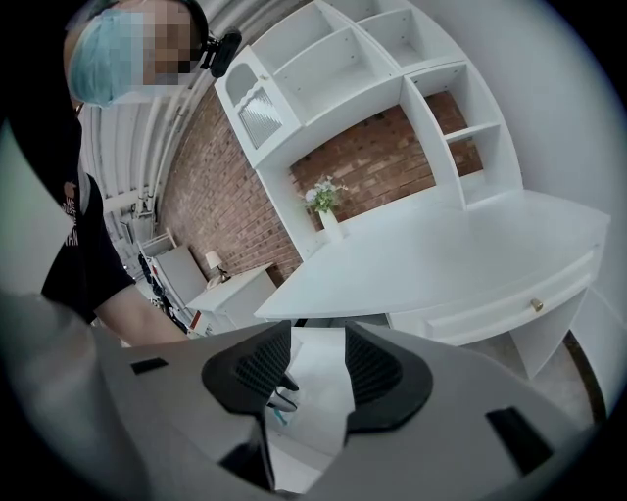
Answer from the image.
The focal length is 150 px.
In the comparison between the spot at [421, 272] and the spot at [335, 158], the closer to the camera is the spot at [421, 272].
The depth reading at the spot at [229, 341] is 61 mm.
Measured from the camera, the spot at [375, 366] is 61 mm away.
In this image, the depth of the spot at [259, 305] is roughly 1063 mm.
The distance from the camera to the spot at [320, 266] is 582 mm.
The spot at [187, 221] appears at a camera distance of 1702 mm.
